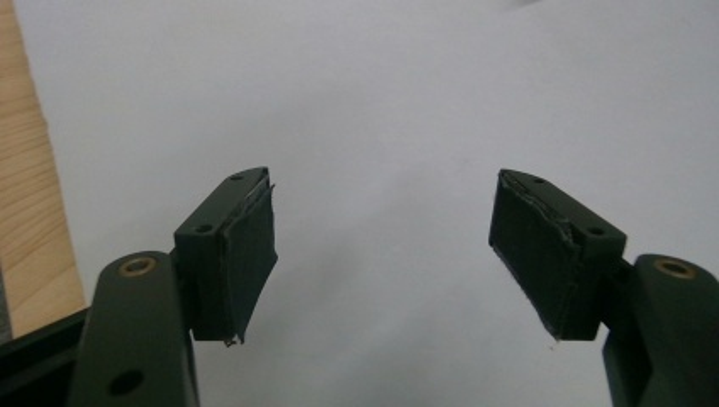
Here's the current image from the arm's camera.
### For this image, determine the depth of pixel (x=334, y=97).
0.179 meters

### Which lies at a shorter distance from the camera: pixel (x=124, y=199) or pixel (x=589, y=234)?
pixel (x=589, y=234)

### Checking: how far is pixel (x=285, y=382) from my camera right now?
0.123 meters

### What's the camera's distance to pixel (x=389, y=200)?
0.157 meters

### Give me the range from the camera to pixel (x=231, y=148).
0.160 meters

